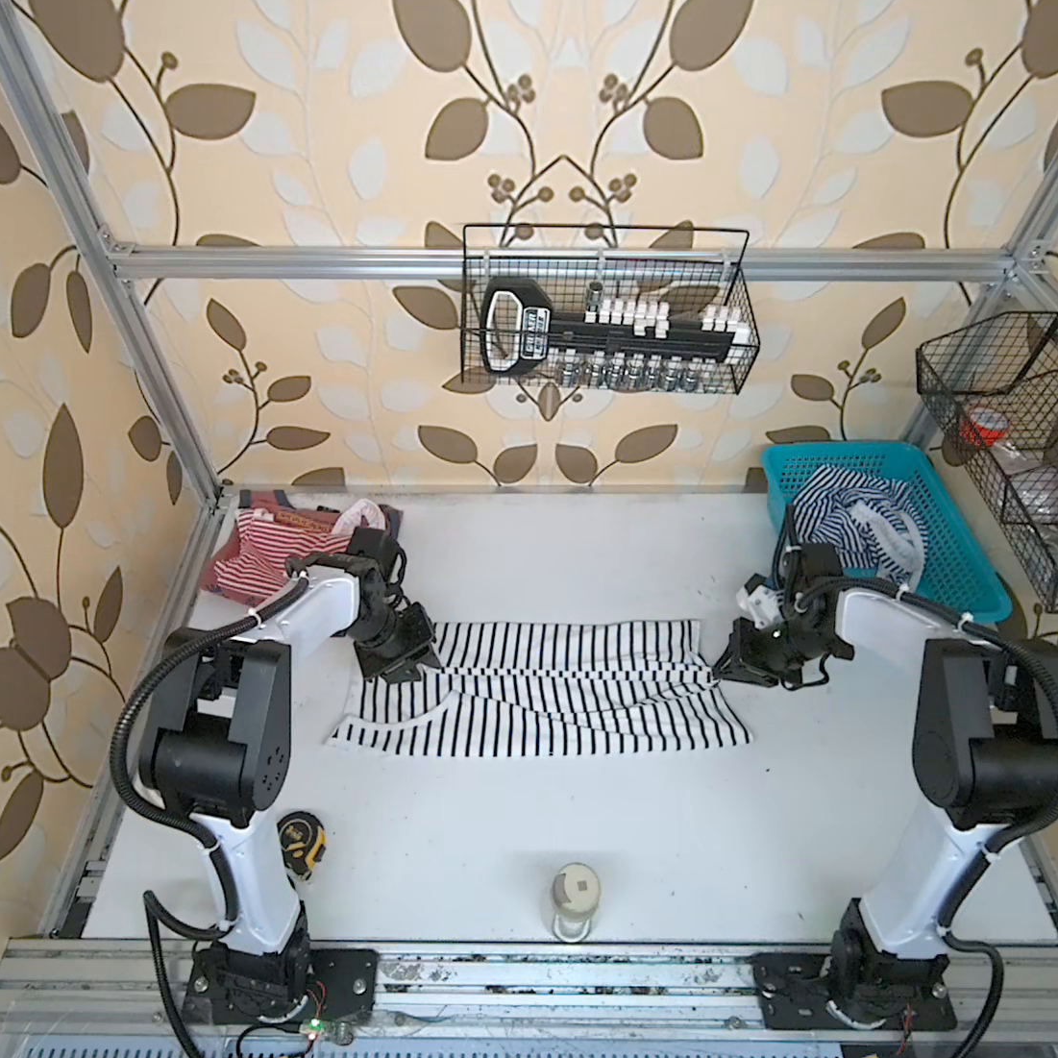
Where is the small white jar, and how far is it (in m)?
(576, 886), 0.722 m
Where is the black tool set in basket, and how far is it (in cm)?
(612, 341), 85.0 cm
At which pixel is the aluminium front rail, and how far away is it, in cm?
(90, 1024), 73.9 cm
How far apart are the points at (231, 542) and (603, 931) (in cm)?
77.5
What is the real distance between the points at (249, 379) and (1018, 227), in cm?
107.7
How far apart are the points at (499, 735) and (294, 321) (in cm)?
64.7
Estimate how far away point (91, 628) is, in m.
0.934
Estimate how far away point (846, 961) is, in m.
0.675
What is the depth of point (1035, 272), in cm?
89.6
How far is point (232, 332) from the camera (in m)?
1.025
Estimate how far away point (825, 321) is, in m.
1.006
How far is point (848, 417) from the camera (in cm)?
114.0
